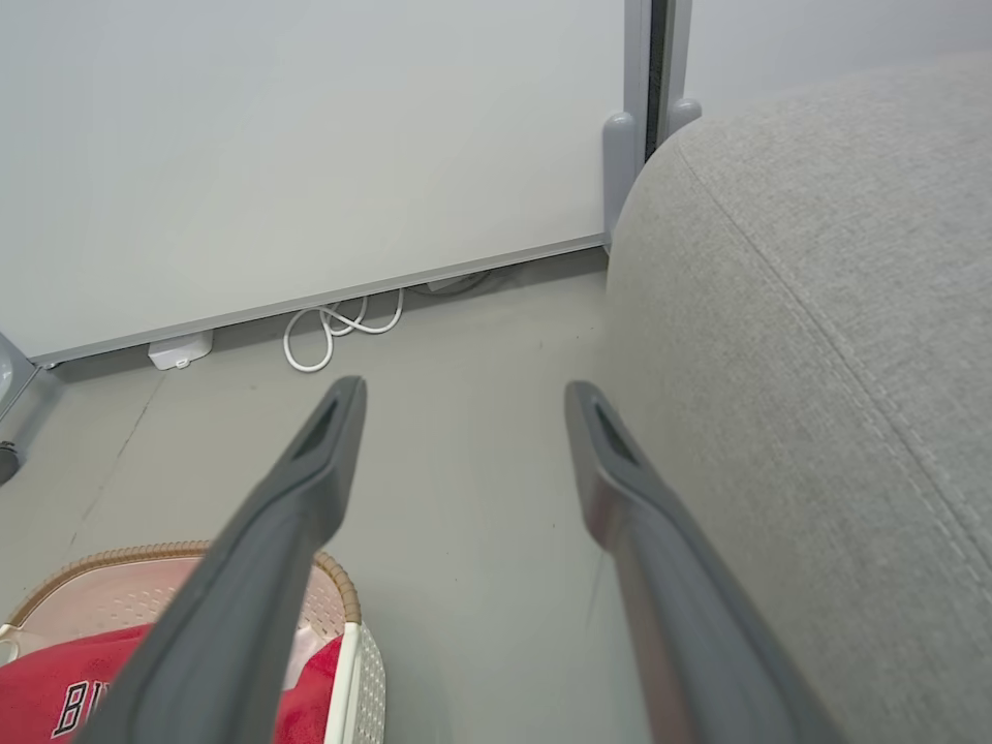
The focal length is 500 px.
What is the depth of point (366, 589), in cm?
50.5
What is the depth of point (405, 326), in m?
0.79
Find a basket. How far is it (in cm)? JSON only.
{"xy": [123, 558], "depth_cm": 39.5}
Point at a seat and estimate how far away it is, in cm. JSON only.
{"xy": [897, 362], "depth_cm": 16.8}
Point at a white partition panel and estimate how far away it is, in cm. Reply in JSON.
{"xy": [225, 155], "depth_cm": 59.8}
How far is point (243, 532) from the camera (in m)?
0.07
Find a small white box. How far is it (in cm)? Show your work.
Location: (179, 350)
Endpoints: (150, 359), (211, 345)
Size in the image = √((211 − 150)² + (359 − 345)²) = 63 px
Real size ≈ 9.9 cm
Depth = focal length × real size ÷ size in the image = 500 × 9.9 ÷ 63 = 78.6 cm
